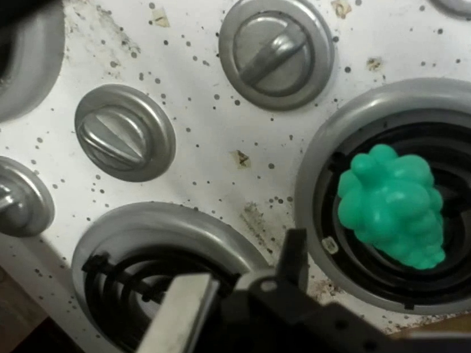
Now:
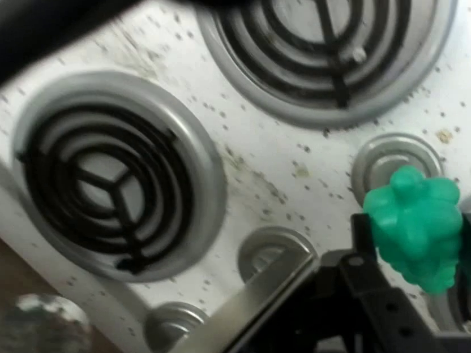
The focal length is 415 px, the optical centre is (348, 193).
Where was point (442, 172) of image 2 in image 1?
[332, 57]
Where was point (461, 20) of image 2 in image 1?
out of view
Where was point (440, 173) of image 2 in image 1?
[329, 57]
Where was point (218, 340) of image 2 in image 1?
on the gripper
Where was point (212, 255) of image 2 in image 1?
[47, 108]
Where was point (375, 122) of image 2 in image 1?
out of view
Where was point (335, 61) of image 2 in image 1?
out of view
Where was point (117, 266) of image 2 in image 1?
out of view
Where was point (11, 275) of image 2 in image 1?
out of view
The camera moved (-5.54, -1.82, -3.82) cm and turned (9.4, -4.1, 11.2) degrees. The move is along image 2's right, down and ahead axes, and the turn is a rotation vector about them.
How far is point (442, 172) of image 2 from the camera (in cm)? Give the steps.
Match in image 1: (332, 57)
Lens distortion: small
Corrected for the turn = (332, 57) rotated by (-9.4, 4.1, -11.2) degrees = (343, 132)
Disparity in x = 343 − 442 = -99 px
Pixels from centre = 343 − 348 = -5 px
Depth = (focal length × move right − pixels from centre × move ahead) / disparity = (415 × (-5.54) − (-5) × (-3.82)) / (-99) = (-2299.1 − 19.1) / (-99) = -2318.2 / (-99) = 23.4 cm
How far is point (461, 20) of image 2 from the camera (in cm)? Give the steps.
Match in image 1: out of view, so can't triangulate
Depth by eye ≈ 21.0 cm
